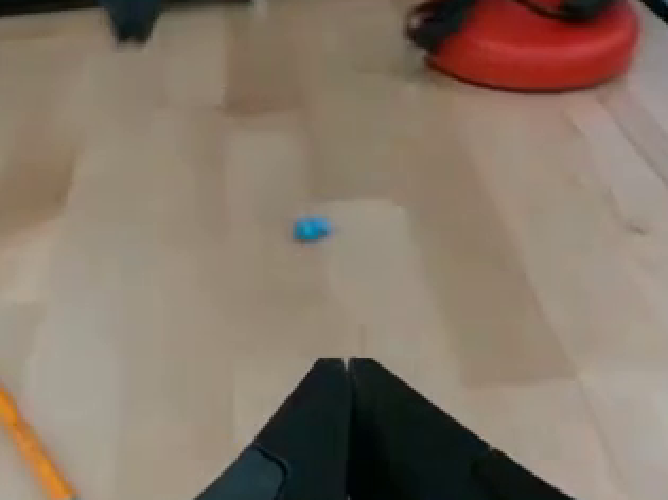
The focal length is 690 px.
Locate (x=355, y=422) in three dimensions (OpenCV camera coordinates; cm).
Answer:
(0.2, 2.1, 8.5)

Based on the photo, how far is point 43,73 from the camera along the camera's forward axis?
0.51 meters

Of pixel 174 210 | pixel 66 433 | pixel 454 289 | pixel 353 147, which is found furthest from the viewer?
pixel 353 147

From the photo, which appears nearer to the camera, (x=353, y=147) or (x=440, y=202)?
(x=440, y=202)

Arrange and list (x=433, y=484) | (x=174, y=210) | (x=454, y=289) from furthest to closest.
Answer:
1. (x=174, y=210)
2. (x=454, y=289)
3. (x=433, y=484)

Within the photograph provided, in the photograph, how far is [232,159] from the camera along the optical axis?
418 millimetres

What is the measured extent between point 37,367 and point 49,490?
0.214 ft

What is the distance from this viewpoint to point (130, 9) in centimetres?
19.6

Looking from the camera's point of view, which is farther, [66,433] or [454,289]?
[454,289]

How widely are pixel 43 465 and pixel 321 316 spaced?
5.37 inches

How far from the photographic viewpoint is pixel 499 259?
351mm

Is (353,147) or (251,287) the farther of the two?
(353,147)

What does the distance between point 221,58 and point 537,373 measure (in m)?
0.34

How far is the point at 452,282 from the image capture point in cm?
33.9

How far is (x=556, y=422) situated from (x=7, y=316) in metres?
0.25

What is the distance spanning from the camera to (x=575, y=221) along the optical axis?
0.37 meters

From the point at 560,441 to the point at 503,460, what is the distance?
221mm

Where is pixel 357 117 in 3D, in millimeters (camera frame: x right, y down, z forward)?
(14, -86, 452)

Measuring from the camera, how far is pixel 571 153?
421mm

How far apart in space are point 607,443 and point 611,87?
28.5cm

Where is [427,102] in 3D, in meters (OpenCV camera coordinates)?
(0.060, -0.097, 0.465)

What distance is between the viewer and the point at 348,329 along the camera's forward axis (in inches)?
12.44

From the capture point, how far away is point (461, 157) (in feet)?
1.37
